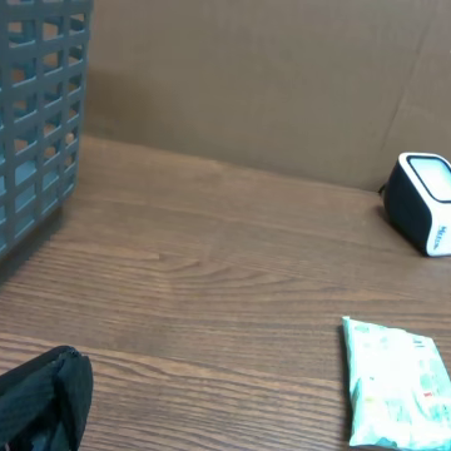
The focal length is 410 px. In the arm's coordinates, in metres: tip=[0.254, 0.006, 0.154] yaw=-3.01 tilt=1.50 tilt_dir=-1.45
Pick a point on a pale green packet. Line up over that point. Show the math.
Pale green packet: pixel (409, 417)
Going straight down, the gripper lands: below the image
Offset right in the image ≈ 0.117 m
Offset up in the image ≈ 0.097 m
Image right, in the arm's axes = (cos(yaw), sin(yaw)) = (cos(-3.01), sin(-3.01)) = (-0.991, -0.131)
Image up, in the arm's axes = (-sin(yaw), cos(yaw)) = (0.131, -0.991)
Move = offset right * image right + offset up * image up = 0.117 * (-0.991, -0.131) + 0.097 * (0.131, -0.991) = (-0.103, -0.111) m
Target = tip + move = (0.254, 0.006) + (-0.103, -0.111) = (0.151, -0.105) m
Distance to move = sqrt((-0.103)^2 + (-0.111)^2) = 0.151 m
Lined up before moving (within 0.02 m)? 0.151 >= 0.02, so no
